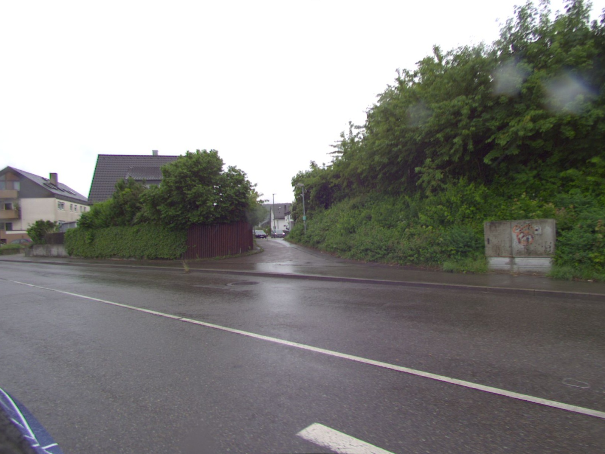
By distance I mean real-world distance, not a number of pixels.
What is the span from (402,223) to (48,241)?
27.6m

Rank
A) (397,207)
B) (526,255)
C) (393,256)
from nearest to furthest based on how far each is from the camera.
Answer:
(526,255)
(393,256)
(397,207)

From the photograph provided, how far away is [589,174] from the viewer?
39.7ft

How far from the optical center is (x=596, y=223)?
406 inches

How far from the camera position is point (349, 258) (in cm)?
1622

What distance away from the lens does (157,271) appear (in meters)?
16.7

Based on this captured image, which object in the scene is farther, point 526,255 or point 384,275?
point 384,275

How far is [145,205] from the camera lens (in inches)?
816

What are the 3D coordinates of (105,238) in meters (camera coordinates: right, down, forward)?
(-11.67, 0.64, 22.93)

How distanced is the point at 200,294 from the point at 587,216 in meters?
16.3

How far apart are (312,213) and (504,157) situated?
1644cm

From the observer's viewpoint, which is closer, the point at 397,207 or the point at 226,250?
the point at 397,207

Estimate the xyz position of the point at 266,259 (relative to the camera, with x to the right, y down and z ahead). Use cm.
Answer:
(-171, 153, 1819)

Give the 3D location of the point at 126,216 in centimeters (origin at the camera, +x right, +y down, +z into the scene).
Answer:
(-1000, -59, 2200)

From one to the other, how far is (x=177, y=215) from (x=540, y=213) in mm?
15290

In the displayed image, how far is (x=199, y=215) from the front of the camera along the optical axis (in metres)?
18.3

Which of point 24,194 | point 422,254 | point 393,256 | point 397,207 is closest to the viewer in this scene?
point 422,254

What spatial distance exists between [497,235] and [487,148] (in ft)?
15.1

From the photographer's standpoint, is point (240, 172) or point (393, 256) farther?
point (240, 172)

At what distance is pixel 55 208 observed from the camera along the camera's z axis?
54.9 metres

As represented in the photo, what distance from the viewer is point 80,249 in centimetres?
2486

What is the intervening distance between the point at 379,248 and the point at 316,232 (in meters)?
6.87

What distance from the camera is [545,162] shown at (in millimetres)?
12657
